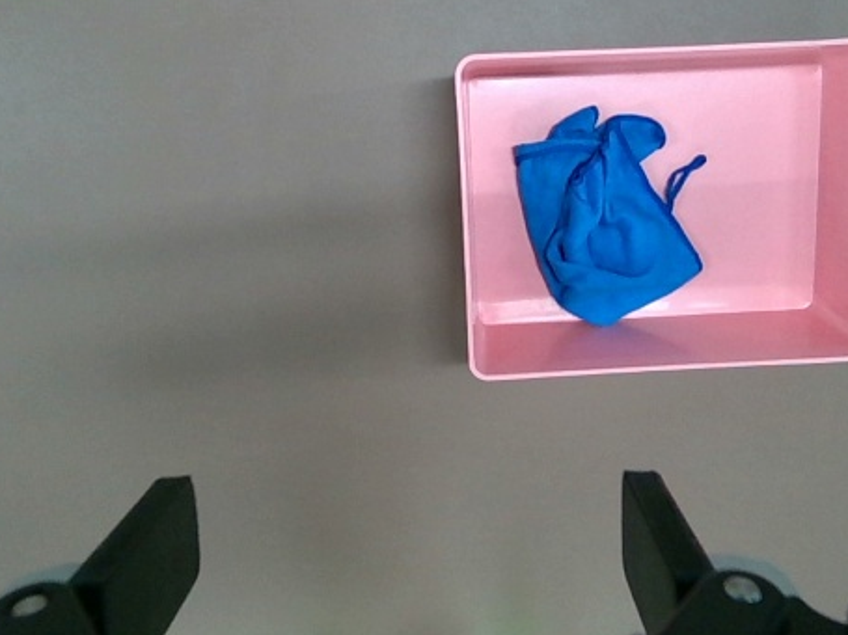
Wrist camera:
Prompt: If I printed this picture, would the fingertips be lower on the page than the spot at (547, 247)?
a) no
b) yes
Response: b) yes

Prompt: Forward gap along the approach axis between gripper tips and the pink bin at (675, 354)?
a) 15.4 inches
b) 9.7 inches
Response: a) 15.4 inches

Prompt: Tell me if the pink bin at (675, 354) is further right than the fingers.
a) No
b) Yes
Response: b) Yes

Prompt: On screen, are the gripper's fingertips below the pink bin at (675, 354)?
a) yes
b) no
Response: a) yes

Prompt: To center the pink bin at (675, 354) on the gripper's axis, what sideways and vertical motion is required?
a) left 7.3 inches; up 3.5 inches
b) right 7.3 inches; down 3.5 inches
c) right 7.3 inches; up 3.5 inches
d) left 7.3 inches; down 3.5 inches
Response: b) right 7.3 inches; down 3.5 inches

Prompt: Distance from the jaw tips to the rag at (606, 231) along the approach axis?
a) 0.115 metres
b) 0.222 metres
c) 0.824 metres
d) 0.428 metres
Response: d) 0.428 metres

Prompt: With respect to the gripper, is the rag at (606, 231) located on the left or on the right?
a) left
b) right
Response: b) right

